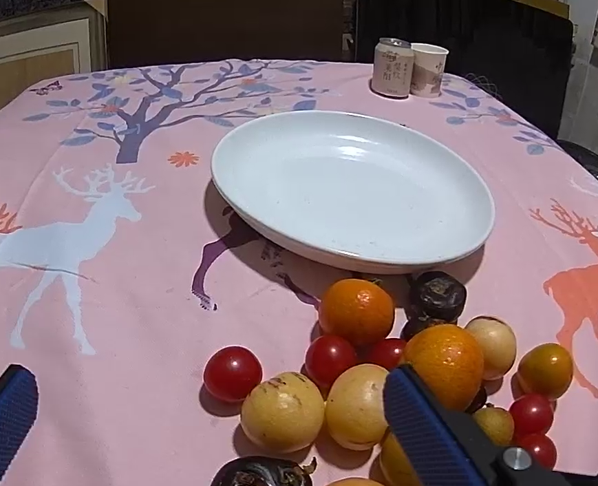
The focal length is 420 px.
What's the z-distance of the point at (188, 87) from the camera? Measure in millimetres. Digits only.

625

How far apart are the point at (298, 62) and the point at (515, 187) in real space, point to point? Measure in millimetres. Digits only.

472

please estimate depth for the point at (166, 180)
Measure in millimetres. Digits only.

391

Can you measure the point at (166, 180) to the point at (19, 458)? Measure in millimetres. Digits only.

288

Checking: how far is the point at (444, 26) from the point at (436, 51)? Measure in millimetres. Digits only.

882

